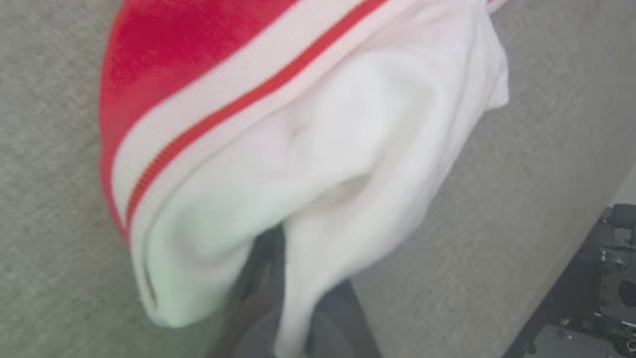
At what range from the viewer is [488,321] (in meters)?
0.146

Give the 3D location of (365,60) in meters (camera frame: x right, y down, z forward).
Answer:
(0.010, -0.027, 0.100)

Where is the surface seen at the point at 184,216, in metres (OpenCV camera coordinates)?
(-0.029, 0.008, 0.091)

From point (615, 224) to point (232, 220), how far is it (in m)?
0.446

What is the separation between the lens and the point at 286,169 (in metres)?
0.092

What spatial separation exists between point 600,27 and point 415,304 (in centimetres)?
14.4

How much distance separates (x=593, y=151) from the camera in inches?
6.85

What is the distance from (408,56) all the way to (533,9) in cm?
10.2

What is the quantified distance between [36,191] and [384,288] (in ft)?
0.316

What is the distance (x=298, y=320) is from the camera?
76mm

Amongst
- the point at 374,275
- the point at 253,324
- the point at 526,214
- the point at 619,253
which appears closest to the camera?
the point at 253,324

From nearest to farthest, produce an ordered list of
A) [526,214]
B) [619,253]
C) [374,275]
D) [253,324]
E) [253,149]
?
[253,324]
[253,149]
[374,275]
[526,214]
[619,253]

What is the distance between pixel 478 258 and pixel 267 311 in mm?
94

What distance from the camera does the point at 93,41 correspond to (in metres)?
0.111

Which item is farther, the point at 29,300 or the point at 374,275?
the point at 374,275

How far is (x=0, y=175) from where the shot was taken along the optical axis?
99 mm

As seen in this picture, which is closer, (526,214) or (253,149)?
(253,149)

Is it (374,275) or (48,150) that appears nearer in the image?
(48,150)

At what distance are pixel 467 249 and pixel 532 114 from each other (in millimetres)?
59

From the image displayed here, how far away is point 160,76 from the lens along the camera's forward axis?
10.3cm

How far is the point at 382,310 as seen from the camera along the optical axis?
0.129 meters

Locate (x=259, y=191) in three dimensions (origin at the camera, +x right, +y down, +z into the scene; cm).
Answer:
(-1.2, 0.3, 9.0)

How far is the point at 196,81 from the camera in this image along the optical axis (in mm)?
102
